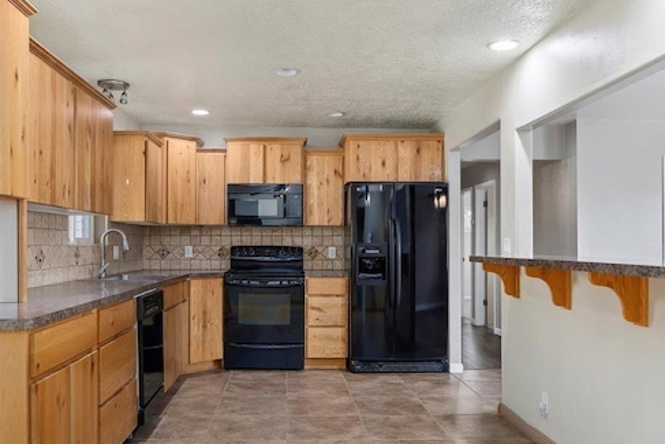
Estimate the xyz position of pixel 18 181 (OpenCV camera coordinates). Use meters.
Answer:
(-1.29, -0.17, 2.13)

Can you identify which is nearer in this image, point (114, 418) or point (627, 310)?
point (627, 310)

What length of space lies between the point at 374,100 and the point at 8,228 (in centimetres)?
305

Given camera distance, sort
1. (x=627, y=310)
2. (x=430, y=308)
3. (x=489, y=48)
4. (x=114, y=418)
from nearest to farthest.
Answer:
(x=627, y=310), (x=114, y=418), (x=489, y=48), (x=430, y=308)

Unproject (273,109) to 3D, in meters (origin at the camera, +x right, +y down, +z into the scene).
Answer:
(-0.53, -0.99, 4.79)

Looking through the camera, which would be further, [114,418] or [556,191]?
[556,191]

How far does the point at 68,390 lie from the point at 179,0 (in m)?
1.87

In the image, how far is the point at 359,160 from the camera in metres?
5.09

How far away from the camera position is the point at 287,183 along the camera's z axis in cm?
516

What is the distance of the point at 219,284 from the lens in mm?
4906

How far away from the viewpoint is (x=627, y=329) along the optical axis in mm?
2374

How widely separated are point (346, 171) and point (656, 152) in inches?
105

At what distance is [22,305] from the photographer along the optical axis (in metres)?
2.10

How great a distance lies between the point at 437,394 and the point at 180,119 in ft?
11.2

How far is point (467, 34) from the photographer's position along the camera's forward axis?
315cm

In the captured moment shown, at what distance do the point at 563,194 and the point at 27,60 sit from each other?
456 cm

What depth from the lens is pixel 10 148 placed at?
2.07 m

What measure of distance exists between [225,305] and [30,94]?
9.45ft

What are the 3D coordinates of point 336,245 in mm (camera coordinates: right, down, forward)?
(37, 244, 5582)

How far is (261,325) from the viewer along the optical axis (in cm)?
487

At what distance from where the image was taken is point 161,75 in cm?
377

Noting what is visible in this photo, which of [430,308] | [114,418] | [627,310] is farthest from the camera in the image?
[430,308]

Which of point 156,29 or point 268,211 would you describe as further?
point 268,211
